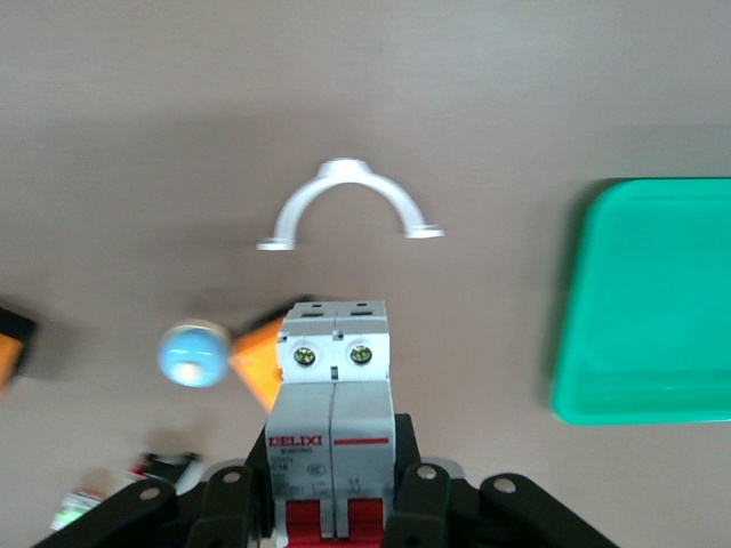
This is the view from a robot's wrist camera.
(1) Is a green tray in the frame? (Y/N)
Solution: Y.
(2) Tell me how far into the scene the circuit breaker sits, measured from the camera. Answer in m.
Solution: 0.128 m.
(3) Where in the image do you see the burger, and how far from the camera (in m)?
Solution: Not visible.
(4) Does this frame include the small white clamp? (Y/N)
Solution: Y.
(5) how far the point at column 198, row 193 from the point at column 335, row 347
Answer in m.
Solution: 0.293 m.
